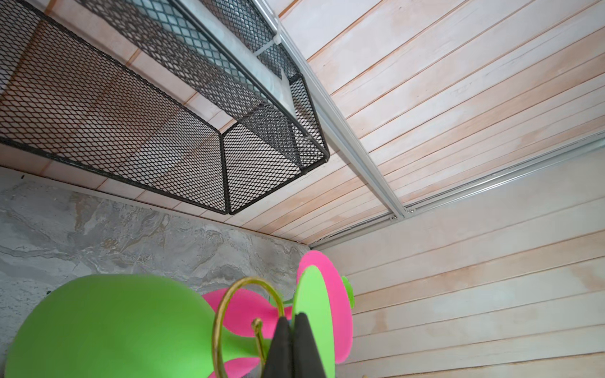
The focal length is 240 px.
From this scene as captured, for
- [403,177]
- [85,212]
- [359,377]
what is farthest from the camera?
[359,377]

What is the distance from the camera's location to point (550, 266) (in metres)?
0.695

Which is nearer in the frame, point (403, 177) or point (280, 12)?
point (280, 12)

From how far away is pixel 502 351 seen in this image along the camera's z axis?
0.694 metres

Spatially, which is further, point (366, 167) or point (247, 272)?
point (247, 272)

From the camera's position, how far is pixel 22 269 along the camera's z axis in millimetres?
281

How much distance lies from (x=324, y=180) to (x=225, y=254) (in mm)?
296

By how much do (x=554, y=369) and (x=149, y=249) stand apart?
100.0 cm

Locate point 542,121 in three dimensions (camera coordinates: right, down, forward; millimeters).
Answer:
(571, -150, 604)

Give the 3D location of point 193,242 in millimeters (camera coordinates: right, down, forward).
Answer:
(-237, 108, 514)

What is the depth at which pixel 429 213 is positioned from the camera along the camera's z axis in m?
0.865

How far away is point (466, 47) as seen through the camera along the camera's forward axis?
375 mm

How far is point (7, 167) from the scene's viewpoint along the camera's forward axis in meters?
0.314

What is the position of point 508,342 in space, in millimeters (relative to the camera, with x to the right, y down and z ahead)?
(570, 397, 694)

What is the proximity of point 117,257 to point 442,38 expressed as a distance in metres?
0.581

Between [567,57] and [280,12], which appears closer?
[280,12]

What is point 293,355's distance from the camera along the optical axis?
7.2cm

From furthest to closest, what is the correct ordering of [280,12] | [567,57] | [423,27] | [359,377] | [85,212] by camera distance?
[359,377] > [567,57] > [85,212] > [423,27] > [280,12]

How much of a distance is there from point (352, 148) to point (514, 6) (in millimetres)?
272

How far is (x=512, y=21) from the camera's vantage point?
359 mm

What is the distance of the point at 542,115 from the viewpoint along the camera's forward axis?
58.1 centimetres

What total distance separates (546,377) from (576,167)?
1.755ft

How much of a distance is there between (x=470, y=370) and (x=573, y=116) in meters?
0.677
